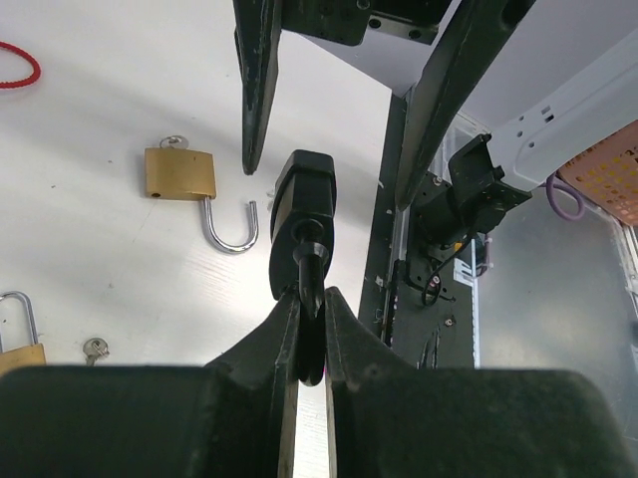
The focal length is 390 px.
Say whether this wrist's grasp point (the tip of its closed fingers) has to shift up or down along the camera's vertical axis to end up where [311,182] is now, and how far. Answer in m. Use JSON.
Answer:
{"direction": "up", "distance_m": 0.044}

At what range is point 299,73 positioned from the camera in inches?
22.38

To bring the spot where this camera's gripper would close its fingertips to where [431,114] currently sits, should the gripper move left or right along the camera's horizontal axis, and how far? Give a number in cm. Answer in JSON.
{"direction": "right", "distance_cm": 4.6}

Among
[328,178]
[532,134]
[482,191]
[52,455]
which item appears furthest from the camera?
[482,191]

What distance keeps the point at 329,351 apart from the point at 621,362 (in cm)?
72.0

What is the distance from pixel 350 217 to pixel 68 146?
308mm

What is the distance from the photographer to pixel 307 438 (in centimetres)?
34.6

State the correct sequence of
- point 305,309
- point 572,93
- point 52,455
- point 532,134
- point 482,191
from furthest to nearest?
1. point 482,191
2. point 532,134
3. point 572,93
4. point 305,309
5. point 52,455

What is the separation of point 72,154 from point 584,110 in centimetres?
46.5

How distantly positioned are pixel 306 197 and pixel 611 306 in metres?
0.73

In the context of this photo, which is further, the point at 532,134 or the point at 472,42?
the point at 532,134

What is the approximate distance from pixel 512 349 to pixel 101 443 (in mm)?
564

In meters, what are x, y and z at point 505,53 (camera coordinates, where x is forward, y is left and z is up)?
(0.637, -0.307, 0.317)

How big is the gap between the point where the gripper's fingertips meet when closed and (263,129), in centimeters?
6.9

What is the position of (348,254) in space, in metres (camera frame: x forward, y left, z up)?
(0.458, -0.032, -0.012)

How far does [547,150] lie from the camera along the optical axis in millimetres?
365

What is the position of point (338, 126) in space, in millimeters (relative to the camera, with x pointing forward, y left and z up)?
(553, -25, 167)

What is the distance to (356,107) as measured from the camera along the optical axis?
0.59 metres

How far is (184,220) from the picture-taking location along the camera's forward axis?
0.38 m

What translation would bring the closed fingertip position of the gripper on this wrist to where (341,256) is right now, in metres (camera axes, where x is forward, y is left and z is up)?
(0.303, -0.027, 0.004)

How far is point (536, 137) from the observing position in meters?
0.37

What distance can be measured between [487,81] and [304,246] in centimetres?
67.9

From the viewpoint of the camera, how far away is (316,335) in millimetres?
120

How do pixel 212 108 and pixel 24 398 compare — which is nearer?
pixel 24 398

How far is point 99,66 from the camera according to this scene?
41.9 cm

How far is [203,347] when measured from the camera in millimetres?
340

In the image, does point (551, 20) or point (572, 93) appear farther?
point (551, 20)
